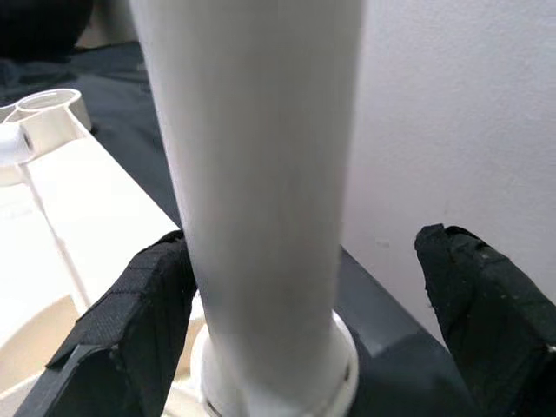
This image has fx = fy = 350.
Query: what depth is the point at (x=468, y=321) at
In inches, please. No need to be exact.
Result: About 3in
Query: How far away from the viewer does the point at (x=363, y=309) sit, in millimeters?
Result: About 177mm
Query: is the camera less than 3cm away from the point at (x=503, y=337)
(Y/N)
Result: N
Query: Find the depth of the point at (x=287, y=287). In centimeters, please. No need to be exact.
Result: About 7cm
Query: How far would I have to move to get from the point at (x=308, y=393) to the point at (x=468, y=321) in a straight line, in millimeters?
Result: About 50mm
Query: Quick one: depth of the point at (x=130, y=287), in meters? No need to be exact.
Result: About 0.07m
